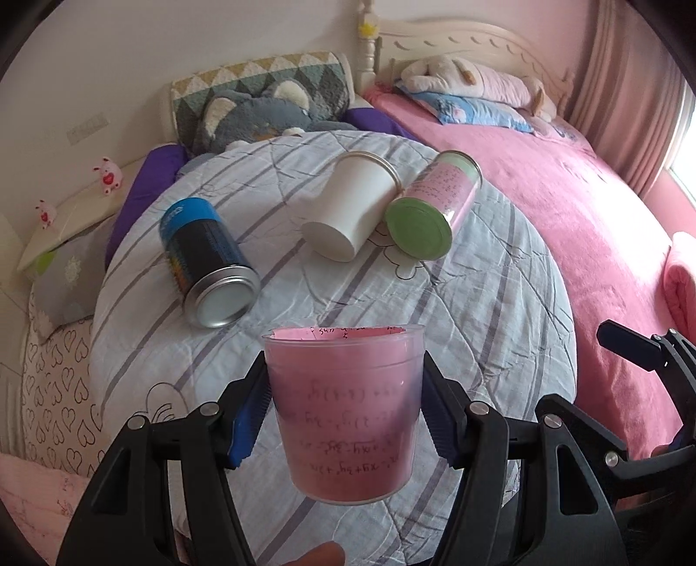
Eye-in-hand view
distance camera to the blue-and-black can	0.173m
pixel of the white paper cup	(352, 204)
